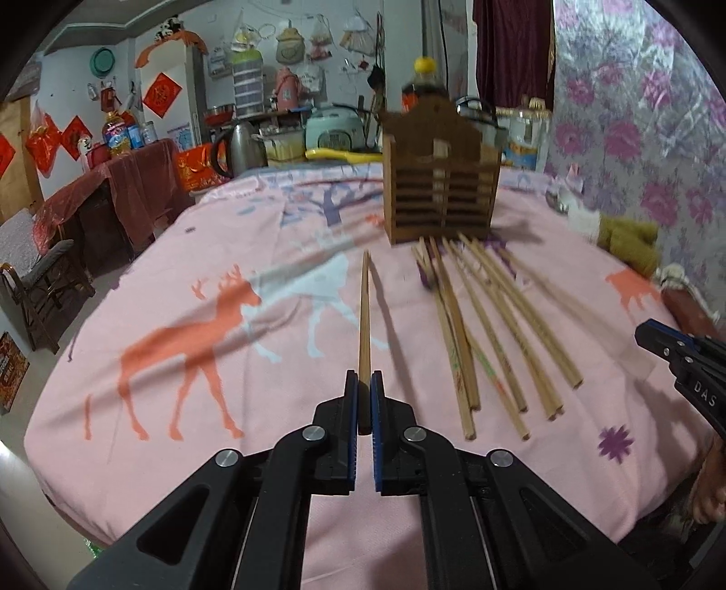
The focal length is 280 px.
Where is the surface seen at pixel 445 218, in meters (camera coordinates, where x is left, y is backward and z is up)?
(-0.105, -0.337, 0.117)

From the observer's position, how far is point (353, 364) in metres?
0.209

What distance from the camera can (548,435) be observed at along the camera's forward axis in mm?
150

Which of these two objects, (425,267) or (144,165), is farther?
(144,165)

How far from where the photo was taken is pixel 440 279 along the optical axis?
286 mm

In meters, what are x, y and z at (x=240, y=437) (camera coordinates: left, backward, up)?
(0.083, -0.161, -0.086)

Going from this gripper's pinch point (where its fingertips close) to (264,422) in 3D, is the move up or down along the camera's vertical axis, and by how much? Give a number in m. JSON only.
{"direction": "down", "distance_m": 0.042}

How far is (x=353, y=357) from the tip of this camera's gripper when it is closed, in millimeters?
86

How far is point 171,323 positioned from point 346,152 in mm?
719

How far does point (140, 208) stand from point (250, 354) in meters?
1.777

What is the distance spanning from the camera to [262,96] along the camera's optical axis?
5.232 feet

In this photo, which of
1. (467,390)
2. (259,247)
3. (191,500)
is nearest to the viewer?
(191,500)

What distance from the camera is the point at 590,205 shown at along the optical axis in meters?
0.541

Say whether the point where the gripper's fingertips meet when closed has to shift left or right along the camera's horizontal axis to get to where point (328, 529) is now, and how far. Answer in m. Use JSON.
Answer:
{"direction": "left", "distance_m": 0.019}

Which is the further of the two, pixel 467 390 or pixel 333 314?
pixel 333 314

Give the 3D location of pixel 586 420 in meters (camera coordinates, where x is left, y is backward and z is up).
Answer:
(-0.169, -0.150, -0.085)

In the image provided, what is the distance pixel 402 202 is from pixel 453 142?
0.406 ft

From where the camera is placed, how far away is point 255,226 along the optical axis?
0.413 metres

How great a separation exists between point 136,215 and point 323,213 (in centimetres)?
159.6

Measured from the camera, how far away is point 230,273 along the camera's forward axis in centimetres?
30.6

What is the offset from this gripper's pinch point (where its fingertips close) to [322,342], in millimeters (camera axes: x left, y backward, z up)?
(34, -96, 7)

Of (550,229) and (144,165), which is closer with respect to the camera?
(550,229)

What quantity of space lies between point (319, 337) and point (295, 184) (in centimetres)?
47.7

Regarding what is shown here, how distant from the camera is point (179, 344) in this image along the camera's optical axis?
0.713 ft

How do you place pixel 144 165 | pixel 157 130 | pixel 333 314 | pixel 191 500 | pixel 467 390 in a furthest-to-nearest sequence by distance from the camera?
pixel 157 130 → pixel 144 165 → pixel 333 314 → pixel 467 390 → pixel 191 500

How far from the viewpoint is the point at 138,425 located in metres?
0.153

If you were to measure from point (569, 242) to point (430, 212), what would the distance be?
245 mm
